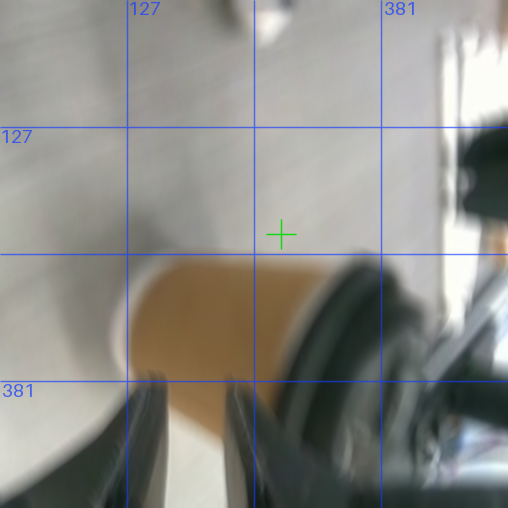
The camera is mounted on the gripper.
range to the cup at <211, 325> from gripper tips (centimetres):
6.3
